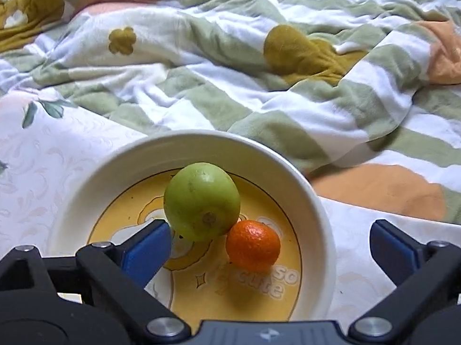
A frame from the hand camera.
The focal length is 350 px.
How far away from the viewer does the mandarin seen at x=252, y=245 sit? 21.2 centimeters
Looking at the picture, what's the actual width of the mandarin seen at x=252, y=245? 3.5 centimeters
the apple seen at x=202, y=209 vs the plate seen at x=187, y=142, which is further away the plate
